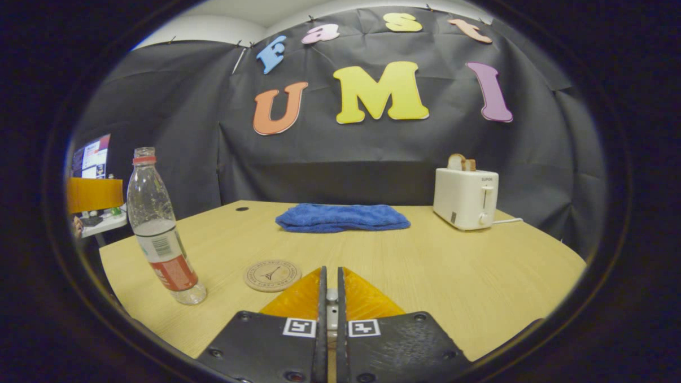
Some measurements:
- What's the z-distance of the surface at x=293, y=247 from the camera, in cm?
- 35.6 centimeters
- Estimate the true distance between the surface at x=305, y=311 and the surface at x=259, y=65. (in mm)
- 1363 millimeters
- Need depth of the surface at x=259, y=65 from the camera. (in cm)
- 82.7 centimeters
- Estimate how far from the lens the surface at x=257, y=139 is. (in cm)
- 82.2 centimeters
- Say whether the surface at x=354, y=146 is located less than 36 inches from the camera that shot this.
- yes
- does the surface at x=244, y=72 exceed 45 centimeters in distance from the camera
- yes
